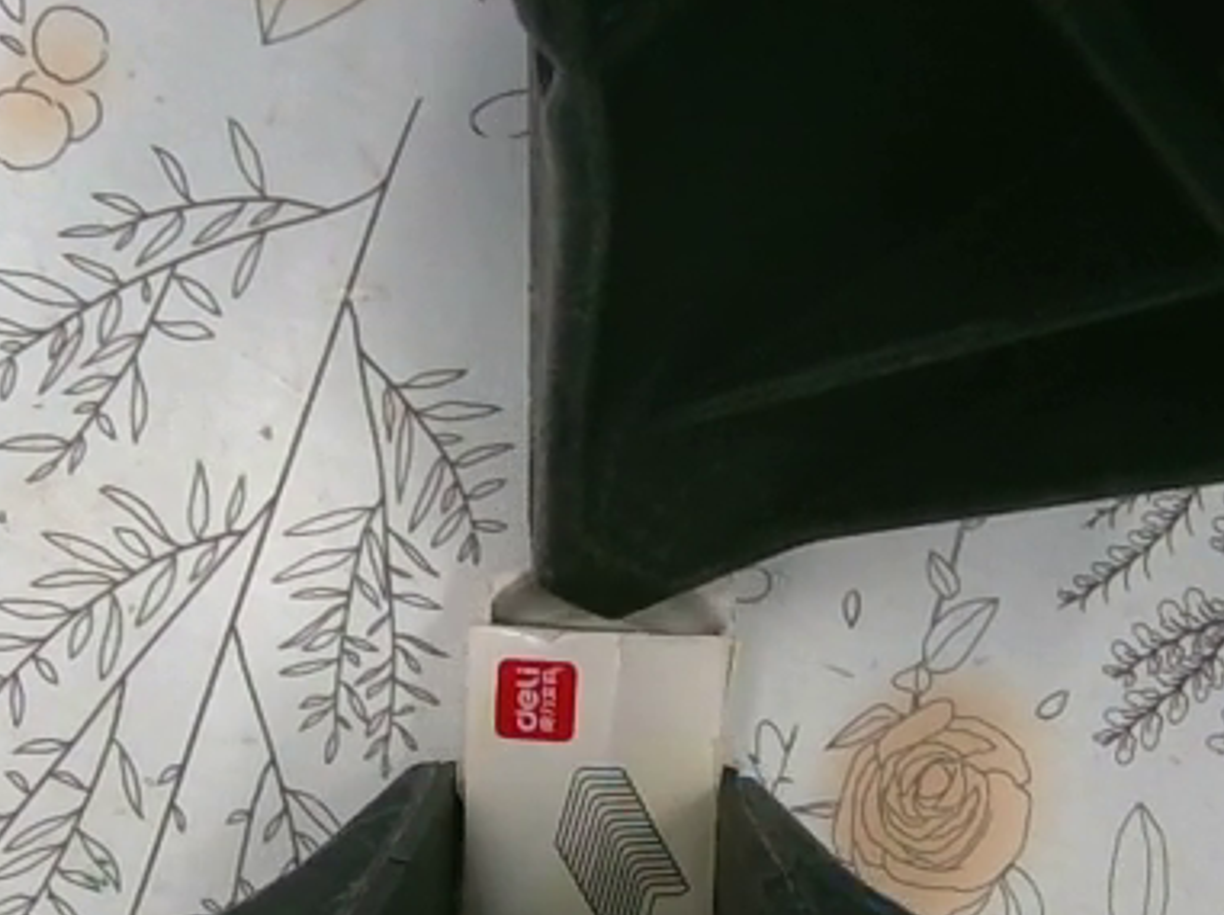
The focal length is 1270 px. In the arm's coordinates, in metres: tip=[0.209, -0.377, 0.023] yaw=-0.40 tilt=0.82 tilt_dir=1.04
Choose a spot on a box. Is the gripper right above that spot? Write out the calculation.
Box: pixel (592, 714)
Spot straight below the gripper: (586, 799)
Offset right in the picture ≈ -0.001 m
Offset up in the picture ≈ 0.012 m
Picture right, in the arm's axes = (cos(yaw), sin(yaw)) = (cos(-0.40), sin(-0.40)) = (0.921, -0.389)
Picture up, in the arm's axes = (-sin(yaw), cos(yaw)) = (0.389, 0.921)
Move = offset right × picture right + offset up × picture up = -0.001 × (0.921, -0.389) + 0.012 × (0.389, 0.921) = (0.004, 0.011) m
Target = tip + move = (0.209, -0.377) + (0.004, 0.011) = (0.213, -0.366) m
Length of the move = √(0.004² + 0.011²) = 0.012 m
Lined up (within 0.02 m)? 0.012 < 0.02, so yes
